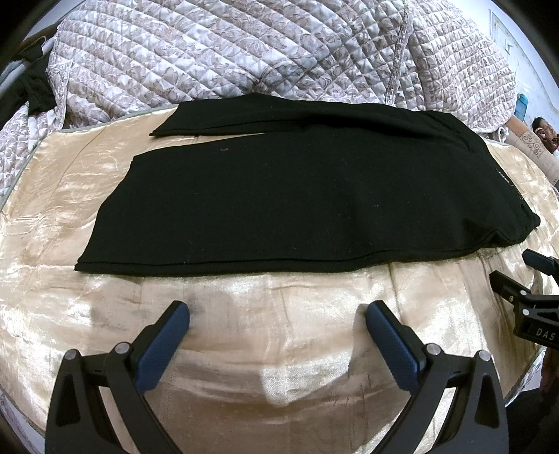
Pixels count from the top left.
<question>what depth is the gold sheet located at (245, 349) at
(in inches)</question>
<answer>4 in</answer>
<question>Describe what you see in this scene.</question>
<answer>A black garment with long sleeves is spread out on a shiny, wrinkled gold sheet. Behind it is a pale quilted cover, and black gripper fingers reach in from the bottom and right edges. A few partly visible items sit at the far left and right.</answer>
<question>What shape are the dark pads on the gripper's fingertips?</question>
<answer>Long and narrow, with rounded tips.</answer>
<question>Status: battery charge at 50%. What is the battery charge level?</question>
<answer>50%</answer>
<question>Compare pixel (148, 264) with pixel (189, 205): which one is closer to the camera?</question>
<answer>Pixel (148, 264)</answer>
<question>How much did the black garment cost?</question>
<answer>Can't tell from the photo.</answer>
<question>Next, the distance between pixel (271, 154) and the gold sheet located at (245, 349). (in inches)</question>
<answer>6 in</answer>
